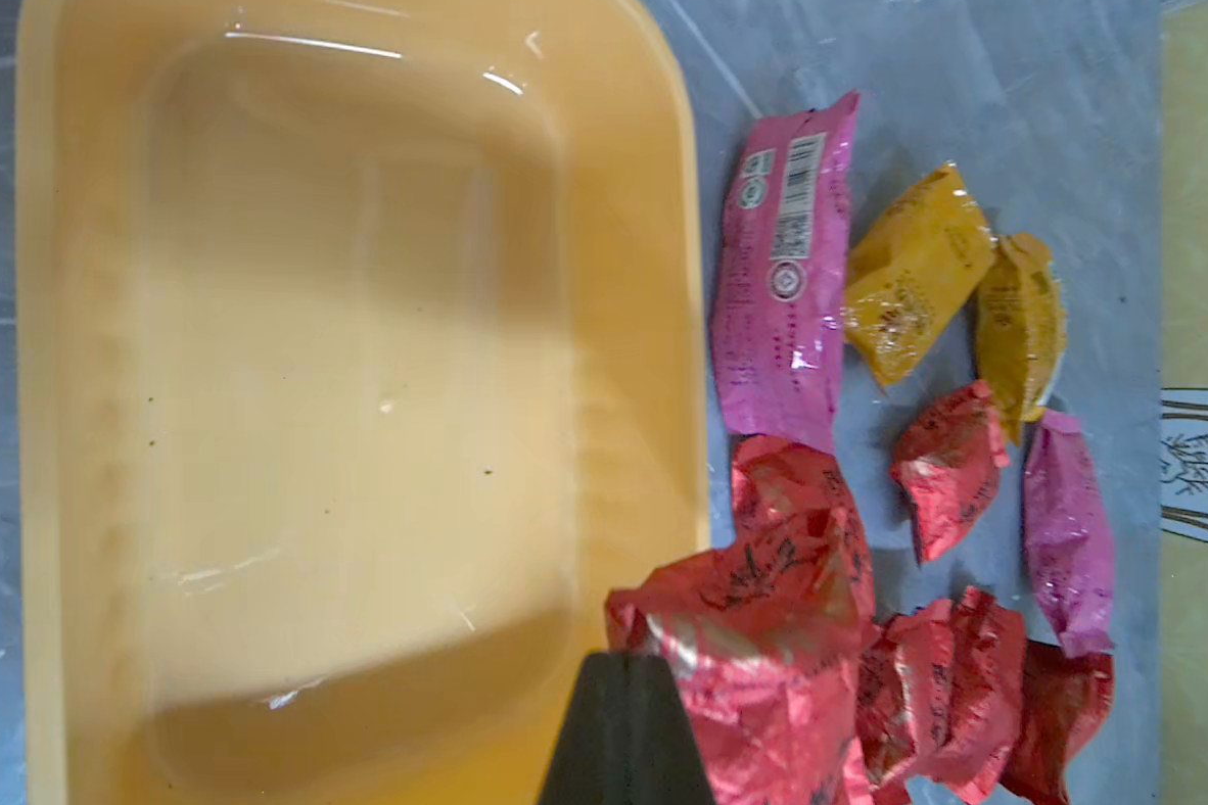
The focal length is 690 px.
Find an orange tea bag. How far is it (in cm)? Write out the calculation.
Location: (917, 266)
Edge pixels: (866, 234), (958, 310)
Span in the image = sqrt((958 - 866)^2 + (310 - 234)^2) = 119 px
Actual span: about 6.1 cm
Distance from the camera = focal length * actual span / span in the image = 690 * 6.1 / 119 = 35.4 cm
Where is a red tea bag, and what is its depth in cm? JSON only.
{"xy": [950, 458], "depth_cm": 35.4}
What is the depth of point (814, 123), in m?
0.29
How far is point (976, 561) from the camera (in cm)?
41.9
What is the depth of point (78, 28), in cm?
13.9
